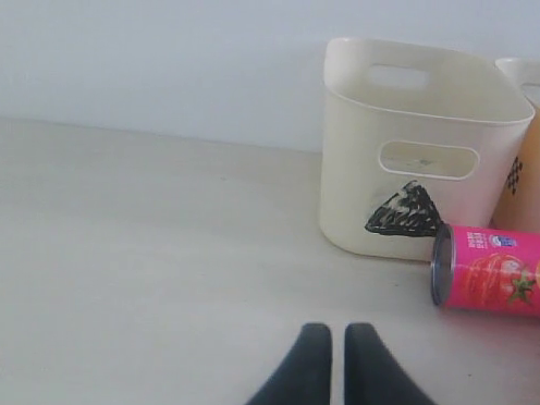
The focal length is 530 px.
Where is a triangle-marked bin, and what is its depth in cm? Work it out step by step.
Pixel: (426, 124)
Edge pixels: (324, 142), (511, 162)
Size in the image = √((511 − 324)² + (162 − 142)²) = 188 px
Actual size ≈ 15.5 cm
Depth = focal length × actual size ÷ size in the image = 530 × 15.5 ÷ 188 = 43.7 cm
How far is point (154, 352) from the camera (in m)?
0.37
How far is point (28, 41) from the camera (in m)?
0.61
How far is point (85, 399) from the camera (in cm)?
32.9
